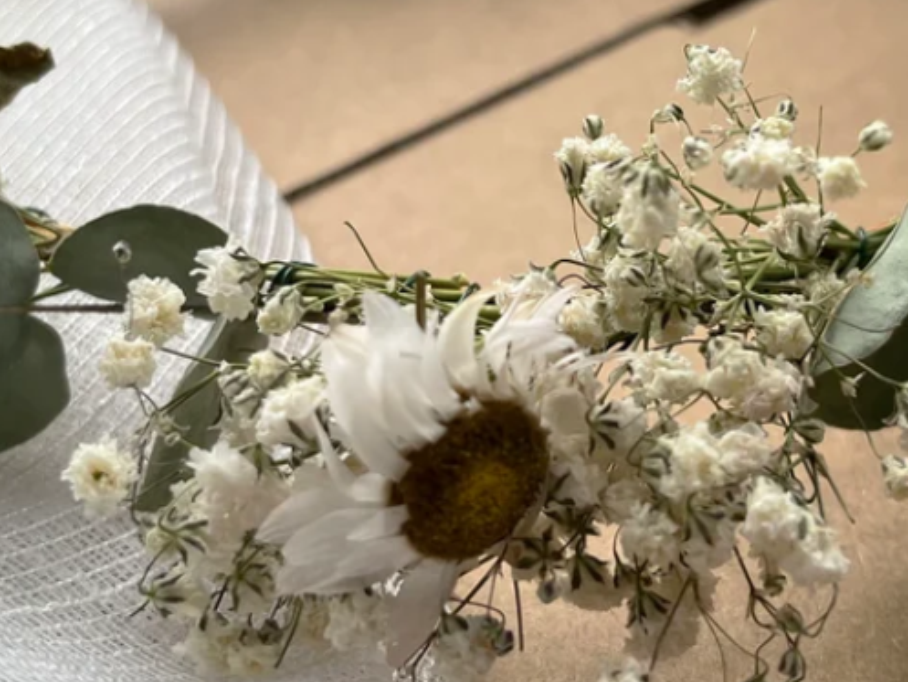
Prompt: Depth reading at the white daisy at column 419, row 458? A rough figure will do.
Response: Estimated at 22 cm.

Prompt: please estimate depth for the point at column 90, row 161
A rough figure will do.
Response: 28 cm or so.

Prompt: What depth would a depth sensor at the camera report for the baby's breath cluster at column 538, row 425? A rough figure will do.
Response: I'd estimate 22 cm.

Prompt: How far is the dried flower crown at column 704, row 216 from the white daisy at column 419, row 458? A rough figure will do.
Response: That's roughly 4 cm.

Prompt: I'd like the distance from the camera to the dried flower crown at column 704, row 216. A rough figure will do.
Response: Close to 23 cm.

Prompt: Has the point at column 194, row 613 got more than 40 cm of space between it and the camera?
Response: no

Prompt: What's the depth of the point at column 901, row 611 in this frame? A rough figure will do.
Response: About 25 cm.

